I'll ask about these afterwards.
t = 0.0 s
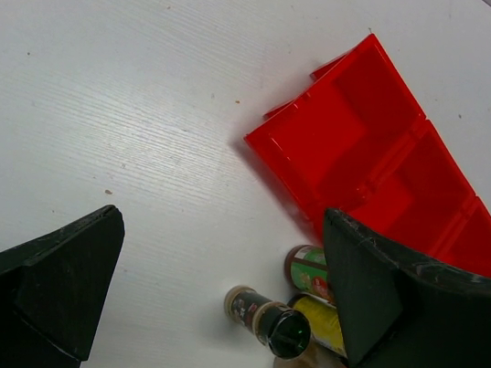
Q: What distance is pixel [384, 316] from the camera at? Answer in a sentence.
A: I'd estimate 8.8 cm.
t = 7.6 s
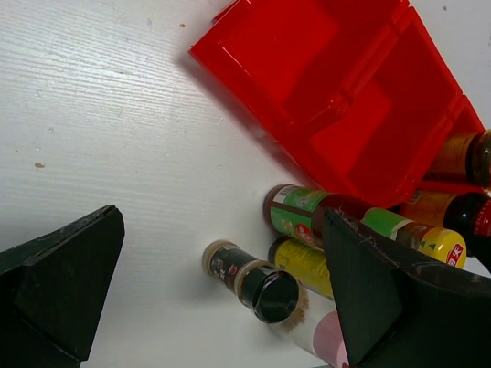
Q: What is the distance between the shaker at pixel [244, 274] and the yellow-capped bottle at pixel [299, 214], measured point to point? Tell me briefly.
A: About 7.9 cm, straight-line.
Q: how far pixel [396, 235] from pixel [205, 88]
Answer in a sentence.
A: I'd say 20.9 cm.
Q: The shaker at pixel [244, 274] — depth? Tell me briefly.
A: 29.2 cm from the camera.
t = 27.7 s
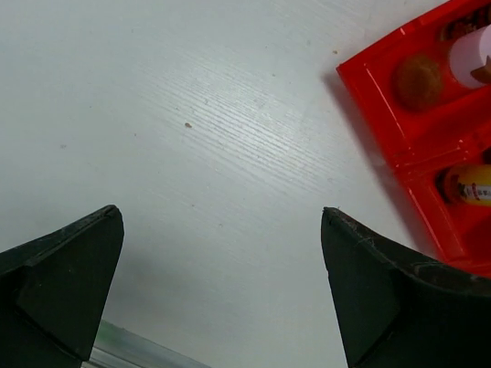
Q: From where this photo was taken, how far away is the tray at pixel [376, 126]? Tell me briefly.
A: About 35.3 cm.
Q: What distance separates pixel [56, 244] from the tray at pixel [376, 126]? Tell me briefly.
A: Straight line: 32.1 cm.
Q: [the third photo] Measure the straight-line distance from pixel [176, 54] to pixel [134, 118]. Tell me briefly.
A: Roughly 7.7 cm.
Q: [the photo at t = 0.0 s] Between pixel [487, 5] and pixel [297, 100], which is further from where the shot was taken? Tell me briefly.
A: Pixel [487, 5].
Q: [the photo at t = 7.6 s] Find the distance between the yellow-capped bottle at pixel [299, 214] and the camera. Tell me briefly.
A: 33.2 cm or so.
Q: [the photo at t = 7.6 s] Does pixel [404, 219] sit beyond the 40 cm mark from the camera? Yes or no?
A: No.
